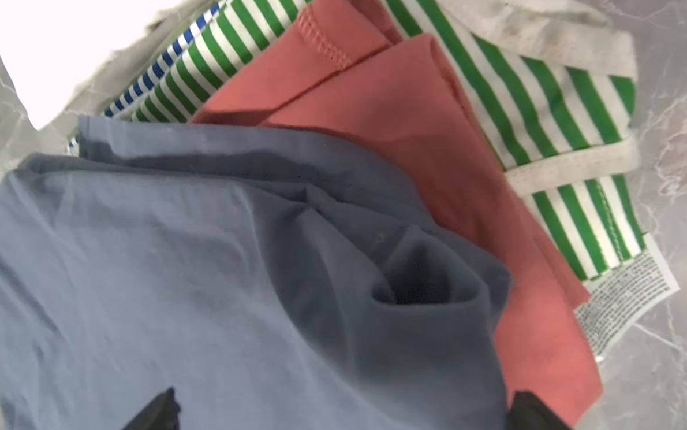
The spot at x=77, y=76 has a depth from the camera of 0.242 m.
Relative to the camera, the spot at x=174, y=358 sits at a depth of 0.154 m.
By my estimate, the spot at x=94, y=160 is 0.167 m from the camera.
The spot at x=469, y=107 lies at roughly 0.128 m from the camera.
The Euclidean distance from the spot at x=469, y=107 to the spot at x=366, y=180 measures 0.040 m.
The spot at x=77, y=76 lies at a distance from the spot at x=174, y=358 of about 0.194 m.
The spot at x=366, y=180 is at a depth of 0.133 m.
